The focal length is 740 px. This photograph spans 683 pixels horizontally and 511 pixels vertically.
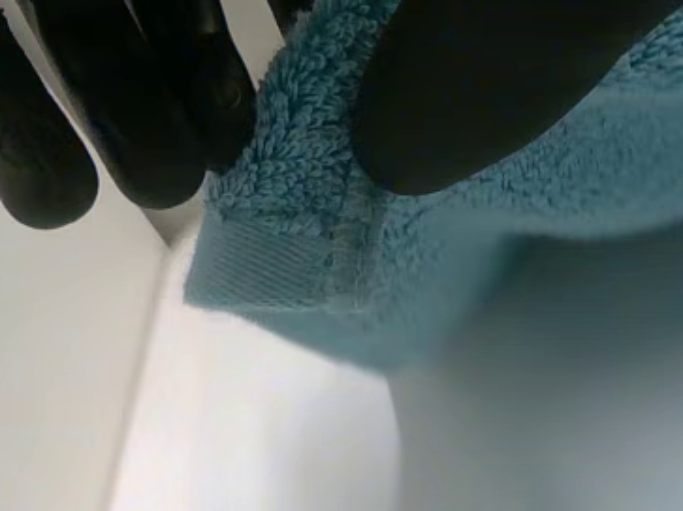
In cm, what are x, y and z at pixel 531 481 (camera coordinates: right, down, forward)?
(7.0, 8.4, 29.1)

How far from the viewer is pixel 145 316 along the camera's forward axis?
602 mm

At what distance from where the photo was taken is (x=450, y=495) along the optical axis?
1.005 feet

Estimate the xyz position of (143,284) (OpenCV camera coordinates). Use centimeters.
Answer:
(-17.2, 2.5, 62.9)

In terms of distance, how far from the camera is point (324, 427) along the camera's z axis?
0.383 meters

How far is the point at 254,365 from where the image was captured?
468mm

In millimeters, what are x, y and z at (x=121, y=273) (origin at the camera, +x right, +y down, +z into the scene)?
(-185, 15, 604)

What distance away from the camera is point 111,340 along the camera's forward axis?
0.532 meters

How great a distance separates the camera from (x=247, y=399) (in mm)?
440

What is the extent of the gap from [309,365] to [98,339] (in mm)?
175

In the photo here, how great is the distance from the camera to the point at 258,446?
400 mm

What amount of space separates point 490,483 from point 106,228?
42.7 centimetres

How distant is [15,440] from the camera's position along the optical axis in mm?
388

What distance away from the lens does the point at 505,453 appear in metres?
0.306
